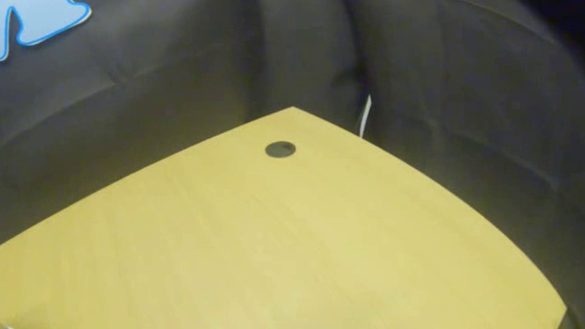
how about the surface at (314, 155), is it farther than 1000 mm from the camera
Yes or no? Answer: No
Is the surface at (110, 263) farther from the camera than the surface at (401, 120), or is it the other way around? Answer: The surface at (401, 120)
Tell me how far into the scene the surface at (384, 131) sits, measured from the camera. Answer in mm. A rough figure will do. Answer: 755 mm
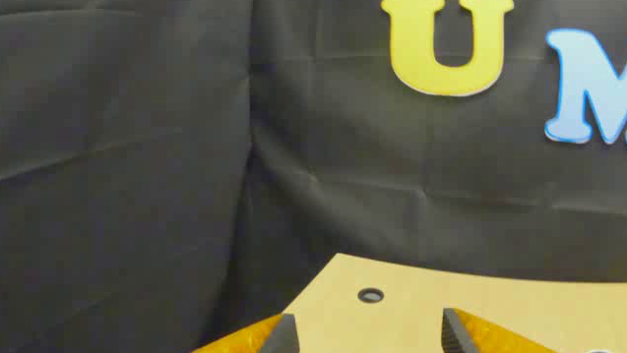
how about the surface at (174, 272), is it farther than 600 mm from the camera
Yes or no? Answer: Yes
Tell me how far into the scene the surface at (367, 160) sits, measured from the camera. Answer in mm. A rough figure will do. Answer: 995 mm
